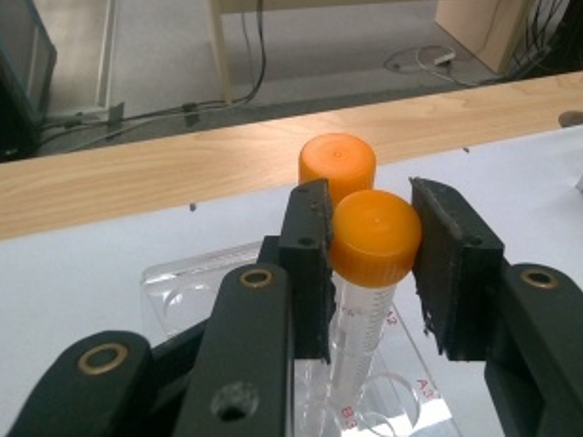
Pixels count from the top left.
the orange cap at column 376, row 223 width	0.7 inches
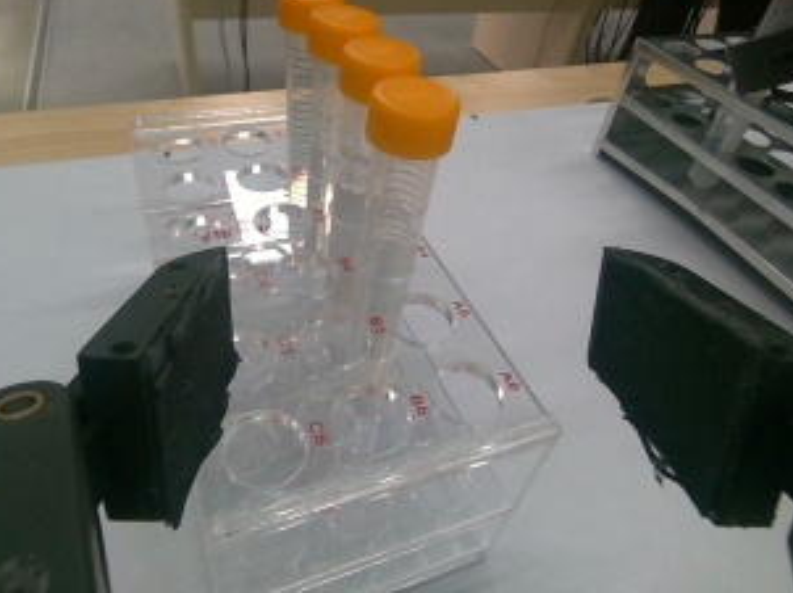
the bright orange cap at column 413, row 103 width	0.8 inches
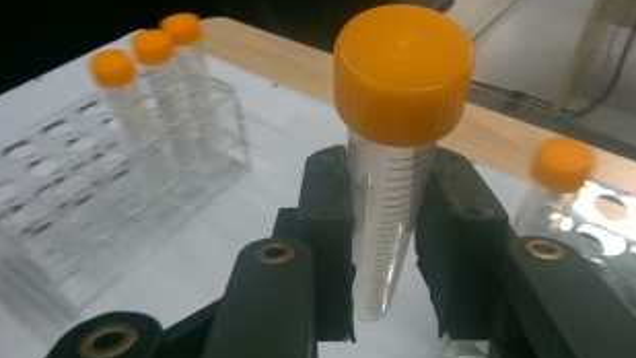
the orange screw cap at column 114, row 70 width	0.8 inches
